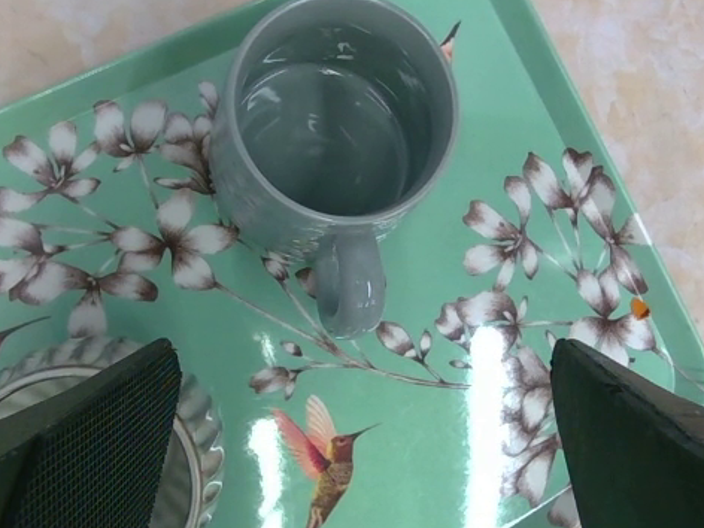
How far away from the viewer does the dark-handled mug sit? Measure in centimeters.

32.6

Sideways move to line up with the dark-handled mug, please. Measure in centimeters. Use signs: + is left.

1.4

